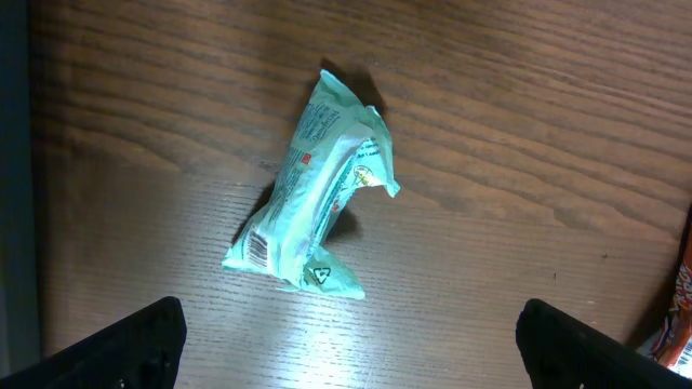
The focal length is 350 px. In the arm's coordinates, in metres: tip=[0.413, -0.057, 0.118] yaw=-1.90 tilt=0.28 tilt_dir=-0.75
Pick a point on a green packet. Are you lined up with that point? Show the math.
Green packet: at (337, 162)
Spot straight below the gripper: (328, 231)
Gap right in the picture: about 0.004 m
Gap up in the picture: about 0.034 m
Picture right, in the arm's axes = (cos(yaw), sin(yaw)) = (cos(-1.90), sin(-1.90)) = (-0.323, -0.946)
Picture up, in the arm's axes = (-sin(yaw), cos(yaw)) = (0.946, -0.323)
Move = gap right * picture right + gap up * picture up = 0.004 * (-0.323, -0.946) + 0.034 * (0.946, -0.323) = (0.031, -0.015) m
New position = tip + move = (0.413, -0.057) + (0.031, -0.015) = (0.444, -0.072) m
Distance to move = sqrt(0.031^2 + (-0.015)^2) = 0.034 m
Lined up (within 0.02 m)? 0.034 >= 0.02, so no
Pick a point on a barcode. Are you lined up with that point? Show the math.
Barcode: at (255, 239)
Spot straight below the gripper: (328, 231)
Gap right in the picture: about -0.037 m
Gap up in the picture: about -0.006 m
Picture right, in the arm's axes = (cos(yaw), sin(yaw)) = (cos(-1.90), sin(-1.90)) = (-0.323, -0.946)
Picture up, in the arm's axes = (-sin(yaw), cos(yaw)) = (0.946, -0.323)
Move = gap right * picture right + gap up * picture up = -0.037 * (-0.323, -0.946) + (-0.006) * (0.946, -0.323) = (0.006, 0.037) m
New position = tip + move = (0.413, -0.057) + (0.006, 0.037) = (0.419, -0.020) m
Distance to move = sqrt(0.006^2 + 0.037^2) = 0.037 m
Lined up (within 0.02 m)? 0.037 >= 0.02, so no
